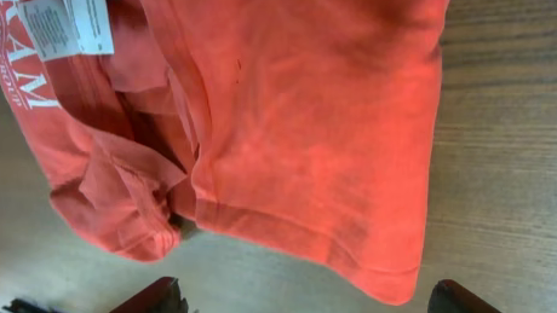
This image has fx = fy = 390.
What is the depth value of the spot at (63, 285)? Answer: Its depth is about 21.1 inches.
Range to the spot at (11, 302)? Answer: Its depth is about 26.6 inches.
In this image, is the spot at (55, 173) over 30 inches away from the camera? (Y/N) Answer: N
Need depth of the spot at (325, 128) from the camera. Answer: Approximately 7.1 inches.
